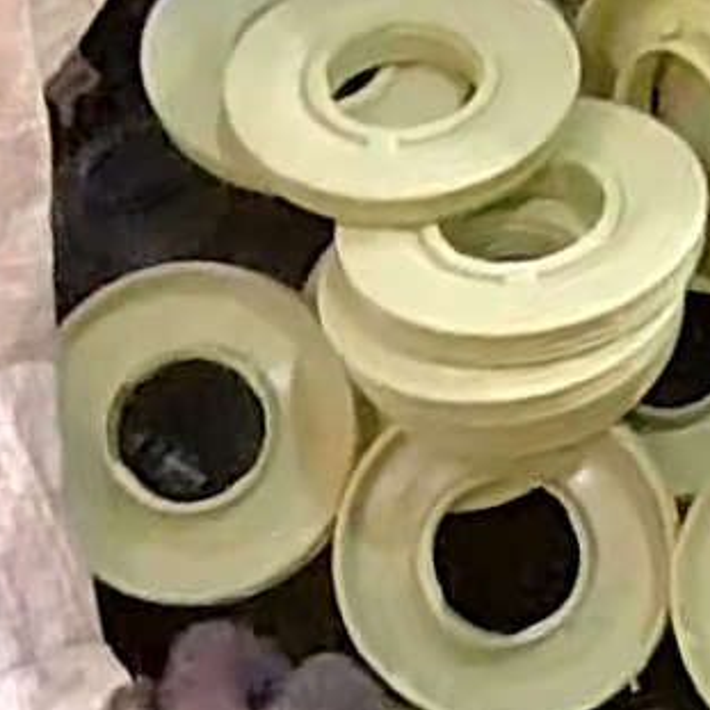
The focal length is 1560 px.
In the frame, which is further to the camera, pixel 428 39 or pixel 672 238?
pixel 428 39

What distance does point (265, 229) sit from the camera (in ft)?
2.232

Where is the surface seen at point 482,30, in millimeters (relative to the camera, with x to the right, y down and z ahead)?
(49, -125, 599)

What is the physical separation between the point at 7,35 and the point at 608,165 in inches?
8.26

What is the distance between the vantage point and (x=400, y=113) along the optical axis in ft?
2.075

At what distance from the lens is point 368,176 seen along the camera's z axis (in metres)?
0.571

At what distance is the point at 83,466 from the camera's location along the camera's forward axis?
613mm

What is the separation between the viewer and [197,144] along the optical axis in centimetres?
61.0

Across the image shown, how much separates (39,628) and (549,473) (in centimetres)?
19.3

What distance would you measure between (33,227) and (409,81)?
15.7cm

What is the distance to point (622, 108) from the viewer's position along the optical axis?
22.91 inches

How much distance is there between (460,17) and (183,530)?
0.226 meters

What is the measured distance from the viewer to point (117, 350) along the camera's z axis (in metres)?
0.623

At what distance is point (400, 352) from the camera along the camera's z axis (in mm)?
543

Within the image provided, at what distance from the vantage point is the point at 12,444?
1.966ft

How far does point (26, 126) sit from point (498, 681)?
0.877ft

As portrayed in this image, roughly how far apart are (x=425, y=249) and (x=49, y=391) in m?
0.159

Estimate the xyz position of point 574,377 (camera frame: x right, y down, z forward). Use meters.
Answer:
(0.074, 0.008, 0.525)

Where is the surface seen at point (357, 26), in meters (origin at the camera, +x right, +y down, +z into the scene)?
(0.001, -0.127, 0.608)
